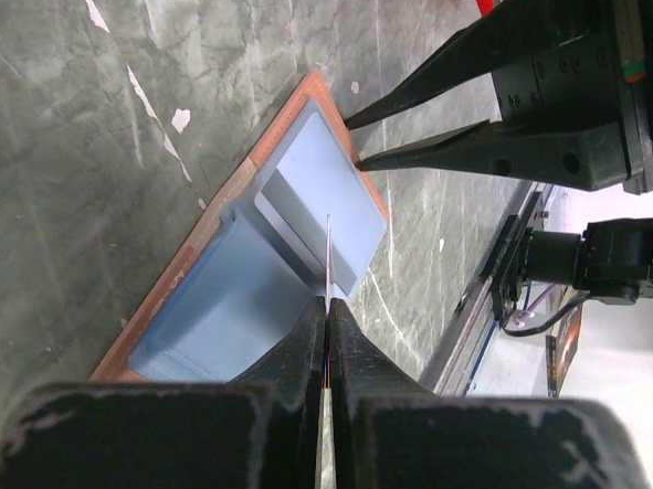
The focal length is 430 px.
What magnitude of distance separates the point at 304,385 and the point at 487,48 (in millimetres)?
140

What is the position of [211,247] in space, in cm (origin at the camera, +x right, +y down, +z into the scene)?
(-4.3, 0.1, 16.2)

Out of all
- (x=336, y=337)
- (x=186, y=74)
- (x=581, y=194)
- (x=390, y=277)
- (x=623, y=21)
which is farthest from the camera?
(x=581, y=194)

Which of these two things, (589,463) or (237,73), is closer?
(589,463)

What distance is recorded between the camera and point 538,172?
160mm

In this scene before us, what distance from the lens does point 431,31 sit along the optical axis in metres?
0.299

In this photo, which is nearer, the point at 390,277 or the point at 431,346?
the point at 390,277

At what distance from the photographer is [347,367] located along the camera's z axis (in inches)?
3.37

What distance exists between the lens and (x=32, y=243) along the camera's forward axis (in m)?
0.120

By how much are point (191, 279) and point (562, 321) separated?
2.800 ft

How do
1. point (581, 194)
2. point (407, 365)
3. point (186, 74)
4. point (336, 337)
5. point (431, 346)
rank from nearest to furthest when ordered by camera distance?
point (336, 337)
point (186, 74)
point (407, 365)
point (431, 346)
point (581, 194)

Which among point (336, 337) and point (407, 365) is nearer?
point (336, 337)

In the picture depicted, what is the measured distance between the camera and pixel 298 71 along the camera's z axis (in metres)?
0.198

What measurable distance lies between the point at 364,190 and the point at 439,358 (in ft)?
0.676

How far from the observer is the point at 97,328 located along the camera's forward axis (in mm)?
137

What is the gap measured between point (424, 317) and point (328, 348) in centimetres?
24.8

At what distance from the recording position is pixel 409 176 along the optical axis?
0.293m

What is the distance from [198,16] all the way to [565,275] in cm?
46.9

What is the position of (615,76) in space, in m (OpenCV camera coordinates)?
(0.088, -0.051, 0.130)

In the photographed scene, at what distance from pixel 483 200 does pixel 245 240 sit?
1.029ft

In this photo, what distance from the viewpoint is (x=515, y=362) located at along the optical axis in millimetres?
586

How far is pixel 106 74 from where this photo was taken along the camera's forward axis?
0.132 metres

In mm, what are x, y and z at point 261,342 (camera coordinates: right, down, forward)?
(-27, 41, 179)
